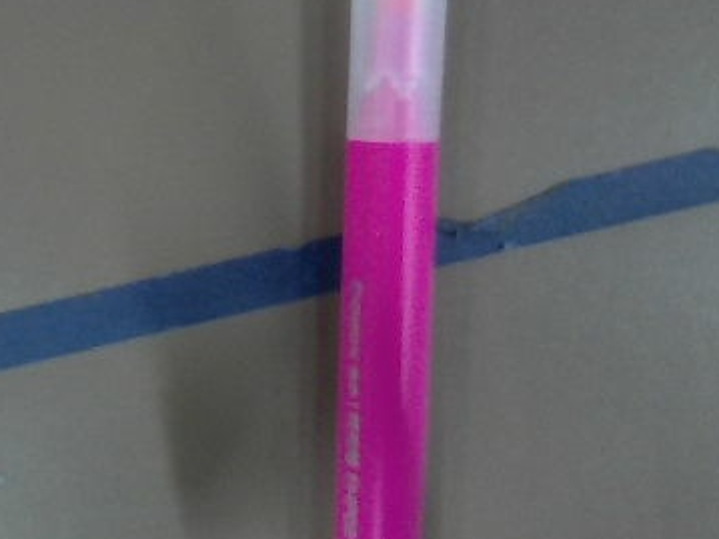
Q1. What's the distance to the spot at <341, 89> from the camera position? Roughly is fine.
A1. around 16 cm

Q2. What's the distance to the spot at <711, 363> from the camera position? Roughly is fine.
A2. around 18 cm

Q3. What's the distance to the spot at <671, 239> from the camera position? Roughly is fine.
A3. around 18 cm

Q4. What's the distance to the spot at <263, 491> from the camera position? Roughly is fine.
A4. around 17 cm

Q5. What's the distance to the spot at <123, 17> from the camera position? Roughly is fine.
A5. around 15 cm

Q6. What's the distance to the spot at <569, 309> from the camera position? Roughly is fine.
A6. around 18 cm

